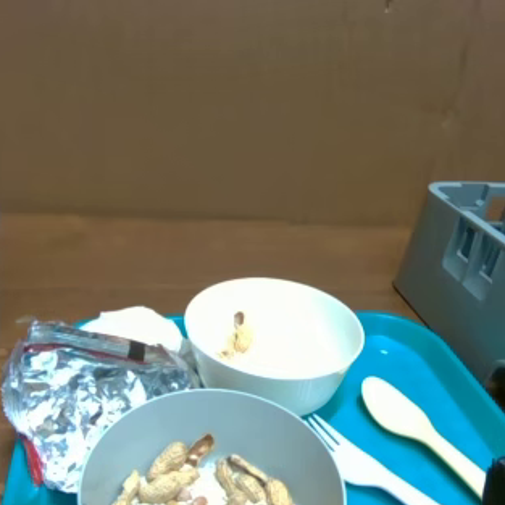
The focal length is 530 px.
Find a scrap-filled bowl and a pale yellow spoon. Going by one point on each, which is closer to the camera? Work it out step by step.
Scrap-filled bowl: at (257, 433), depth ≈ 28.5 cm
Pale yellow spoon: at (392, 410), depth ≈ 34.0 cm
Compare the depths: 28.5 < 34.0
Closer: scrap-filled bowl
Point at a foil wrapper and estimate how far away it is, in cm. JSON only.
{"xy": [81, 376], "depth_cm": 29.0}
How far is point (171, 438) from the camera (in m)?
0.28
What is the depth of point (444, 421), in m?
0.35
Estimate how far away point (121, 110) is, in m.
0.55
